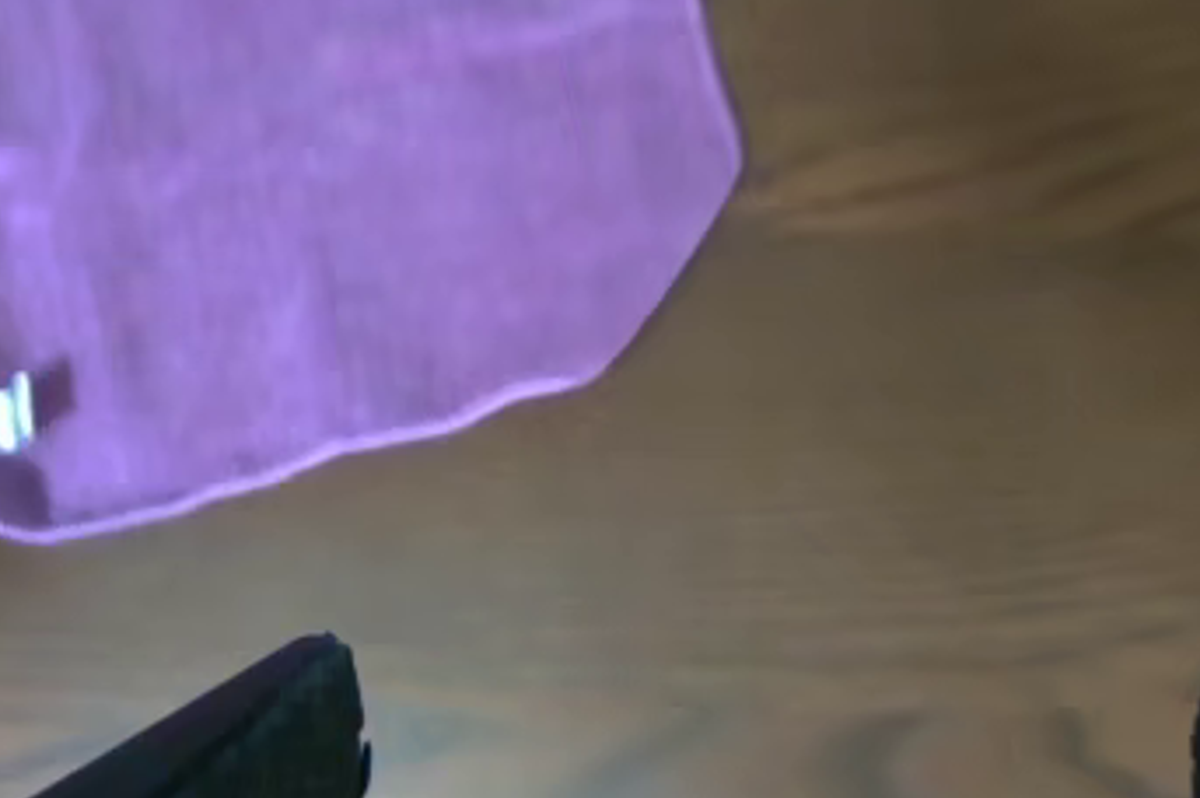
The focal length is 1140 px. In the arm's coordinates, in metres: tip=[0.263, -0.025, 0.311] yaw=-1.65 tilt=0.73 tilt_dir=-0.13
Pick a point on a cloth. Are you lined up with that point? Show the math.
Cloth: at (320, 134)
Going straight down, the gripper lands at: (728, 696)
Gap right in the picture ≈ -0.163 m
Gap up in the picture ≈ 0.206 m
Picture right, in the arm's axes = (cos(yaw), sin(yaw)) = (cos(-1.65), sin(-1.65)) = (-0.079, -0.997)
Picture up, in the arm's axes = (-sin(yaw), cos(yaw)) = (0.997, -0.079)
Move = gap right * picture right + gap up * picture up = -0.163 * (-0.079, -0.997) + 0.206 * (0.997, -0.079) = (0.218, 0.146) m
Target = tip + move = (0.263, -0.025) + (0.218, 0.146) = (0.481, 0.121) m
Distance to move = sqrt(0.218^2 + 0.146^2) = 0.262 m
Lined up (within 0.02 m)? 0.262 >= 0.02, so no
